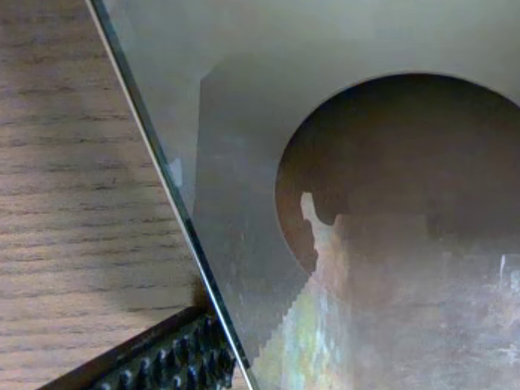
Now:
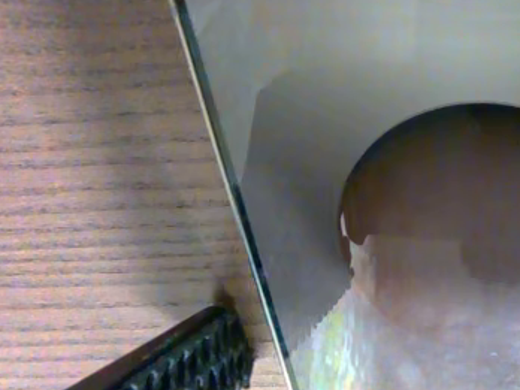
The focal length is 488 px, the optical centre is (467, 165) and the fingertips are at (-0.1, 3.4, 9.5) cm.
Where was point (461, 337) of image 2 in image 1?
[412, 310]
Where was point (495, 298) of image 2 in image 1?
[444, 269]
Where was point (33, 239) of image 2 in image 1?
out of view
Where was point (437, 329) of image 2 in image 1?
[388, 304]
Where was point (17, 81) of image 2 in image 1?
out of view
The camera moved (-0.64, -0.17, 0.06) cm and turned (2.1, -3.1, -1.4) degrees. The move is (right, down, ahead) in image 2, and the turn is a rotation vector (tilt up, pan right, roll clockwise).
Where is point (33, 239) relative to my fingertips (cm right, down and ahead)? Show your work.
In image 1: out of view, so can't triangulate
Depth ≈ 8.8 cm
Right of the camera ≈ -8.0 cm
Down from the camera ≈ 1.4 cm
From the fingertips = (right, down, depth) − fingertips = (-8.0, 1.4, 8.8) − (-0.1, 3.4, 9.5) = (-7.9, -2.0, -0.7) cm
Between the fingers? no
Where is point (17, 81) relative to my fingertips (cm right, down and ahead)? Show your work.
In image 1: out of view, so can't triangulate
Depth ≈ 7.6 cm
Right of the camera = (x − centre x) × depth / focal length = (17 − 467) × 7.6 / 488 = -7.0 cm
Down from the camera = (y − centre y) × depth / focal length = (81 − 165) × 7.6 / 488 = -1.3 cm
From the fingertips = (right, down, depth) − fingertips = (-7.0, -1.3, 7.6) − (-0.1, 3.4, 9.5) = (-6.9, -4.7, -1.9) cm
Between the fingers? no
